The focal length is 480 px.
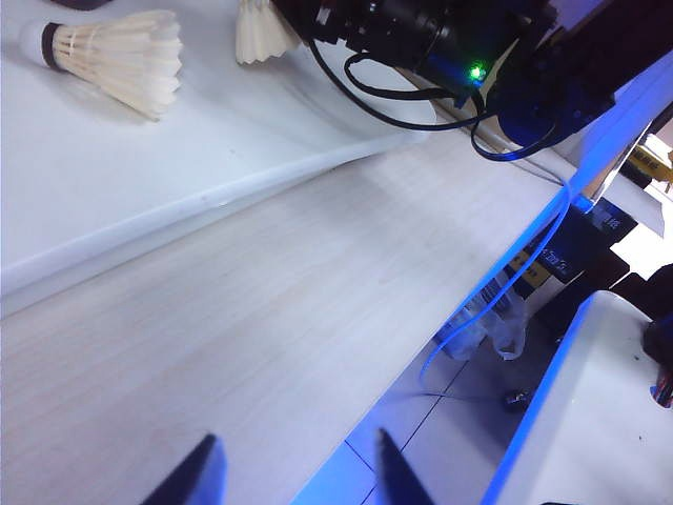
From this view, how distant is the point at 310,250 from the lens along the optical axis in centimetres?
36.8

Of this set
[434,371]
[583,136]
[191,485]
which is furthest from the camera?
[434,371]

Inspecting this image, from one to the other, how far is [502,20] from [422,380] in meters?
1.11

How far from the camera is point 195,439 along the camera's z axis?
247mm

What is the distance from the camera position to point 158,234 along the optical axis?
27.5 cm

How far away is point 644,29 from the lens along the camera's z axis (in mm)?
291

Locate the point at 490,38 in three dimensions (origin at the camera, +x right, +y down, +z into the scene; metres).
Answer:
(0.099, -0.147, 0.328)

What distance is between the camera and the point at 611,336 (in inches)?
17.33

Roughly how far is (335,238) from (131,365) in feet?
0.60

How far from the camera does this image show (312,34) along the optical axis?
0.33m

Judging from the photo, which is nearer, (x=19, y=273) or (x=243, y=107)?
(x=19, y=273)

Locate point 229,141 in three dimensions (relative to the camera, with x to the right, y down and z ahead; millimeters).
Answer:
(-77, -75, 318)

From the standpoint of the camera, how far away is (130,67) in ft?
0.89

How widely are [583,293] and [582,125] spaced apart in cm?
140.6

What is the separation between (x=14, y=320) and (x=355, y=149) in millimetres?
254

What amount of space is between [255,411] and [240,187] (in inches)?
5.32

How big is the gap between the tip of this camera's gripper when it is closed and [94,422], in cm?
18.3

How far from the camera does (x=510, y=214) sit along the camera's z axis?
53.4cm

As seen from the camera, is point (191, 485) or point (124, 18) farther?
point (124, 18)

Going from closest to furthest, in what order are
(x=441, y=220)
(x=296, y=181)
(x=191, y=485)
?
(x=191, y=485) < (x=296, y=181) < (x=441, y=220)

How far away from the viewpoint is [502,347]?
1.38 metres

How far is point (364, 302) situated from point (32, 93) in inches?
9.71

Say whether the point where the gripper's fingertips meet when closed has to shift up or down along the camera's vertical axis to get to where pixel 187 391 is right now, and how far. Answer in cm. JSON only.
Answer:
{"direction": "down", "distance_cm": 3.7}

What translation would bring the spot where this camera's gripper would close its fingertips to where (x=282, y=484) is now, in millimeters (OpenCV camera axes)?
(-24, 82, 155)

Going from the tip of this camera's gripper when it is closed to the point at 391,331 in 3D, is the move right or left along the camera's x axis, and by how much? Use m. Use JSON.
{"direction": "right", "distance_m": 0.043}

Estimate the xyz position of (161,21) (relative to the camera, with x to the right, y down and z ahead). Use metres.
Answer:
(-0.107, -0.135, 0.279)

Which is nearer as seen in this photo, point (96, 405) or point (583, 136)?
point (96, 405)
